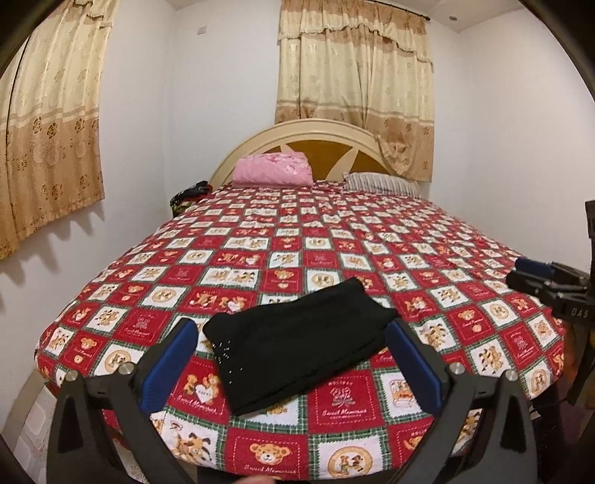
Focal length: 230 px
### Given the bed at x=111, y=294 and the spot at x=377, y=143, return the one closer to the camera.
Comparing how far the bed at x=111, y=294 and the spot at x=377, y=143 are from the camera, the nearer is the bed at x=111, y=294.

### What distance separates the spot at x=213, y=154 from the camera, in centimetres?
Looking through the camera, the spot at x=213, y=154 is about 185.3 centimetres away.

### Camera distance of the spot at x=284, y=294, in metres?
The spot at x=284, y=294 lies at roughly 0.460 metres from the camera.

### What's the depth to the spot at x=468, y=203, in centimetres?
Relative to the camera, the spot at x=468, y=203 sits at a depth of 181.9 centimetres.

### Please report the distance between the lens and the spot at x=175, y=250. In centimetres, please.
In camera coordinates, the spot at x=175, y=250 has a depth of 63.6 centimetres.

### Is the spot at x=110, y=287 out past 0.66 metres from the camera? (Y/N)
N

